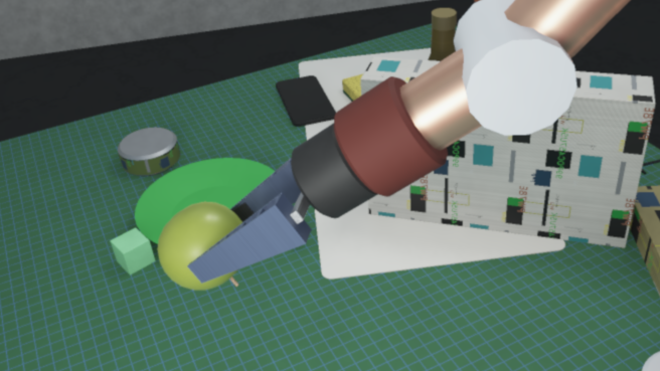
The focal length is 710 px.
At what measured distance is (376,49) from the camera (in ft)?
4.299

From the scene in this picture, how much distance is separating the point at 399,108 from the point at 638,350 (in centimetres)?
42.8

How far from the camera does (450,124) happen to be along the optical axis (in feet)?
1.493

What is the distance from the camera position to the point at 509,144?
2.601ft

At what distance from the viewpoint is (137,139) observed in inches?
41.34

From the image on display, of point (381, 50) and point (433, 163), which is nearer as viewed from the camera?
point (433, 163)

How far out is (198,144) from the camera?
3.582ft

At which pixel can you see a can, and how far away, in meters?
(149,151), 1.021 meters

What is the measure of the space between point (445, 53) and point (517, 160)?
0.544 ft

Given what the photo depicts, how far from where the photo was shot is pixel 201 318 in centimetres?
79.8

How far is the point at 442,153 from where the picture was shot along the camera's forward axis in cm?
48.0

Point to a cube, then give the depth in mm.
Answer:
[133,250], 853 mm

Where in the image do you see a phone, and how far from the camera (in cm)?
(305, 101), 115.6 cm

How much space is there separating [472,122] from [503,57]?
0.055 meters

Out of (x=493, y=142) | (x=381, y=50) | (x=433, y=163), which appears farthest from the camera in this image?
(x=381, y=50)

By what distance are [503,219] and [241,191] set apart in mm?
354

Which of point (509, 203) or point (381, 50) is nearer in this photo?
point (509, 203)

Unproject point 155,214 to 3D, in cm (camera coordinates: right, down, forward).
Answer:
(-22.7, 3.8, 93.8)

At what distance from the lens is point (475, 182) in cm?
83.8

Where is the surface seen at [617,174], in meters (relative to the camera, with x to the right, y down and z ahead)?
(0.318, -0.012, 0.773)
